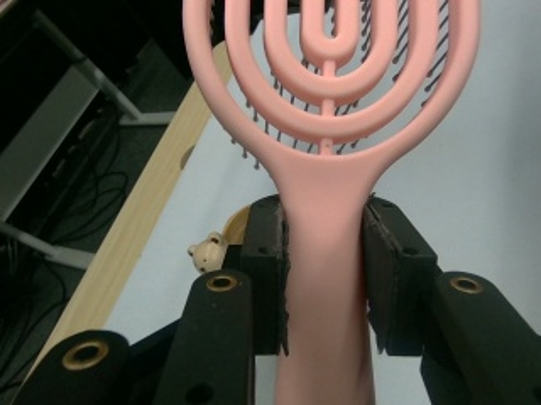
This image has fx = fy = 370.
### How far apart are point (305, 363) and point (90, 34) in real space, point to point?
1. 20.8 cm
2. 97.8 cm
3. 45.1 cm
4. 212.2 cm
4

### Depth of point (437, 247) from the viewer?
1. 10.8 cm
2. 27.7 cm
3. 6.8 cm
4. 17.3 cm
2

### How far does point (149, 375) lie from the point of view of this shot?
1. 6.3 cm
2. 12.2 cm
1

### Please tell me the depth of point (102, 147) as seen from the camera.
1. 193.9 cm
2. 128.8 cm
1

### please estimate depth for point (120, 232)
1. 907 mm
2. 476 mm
2

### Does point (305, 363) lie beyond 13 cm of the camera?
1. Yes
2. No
2

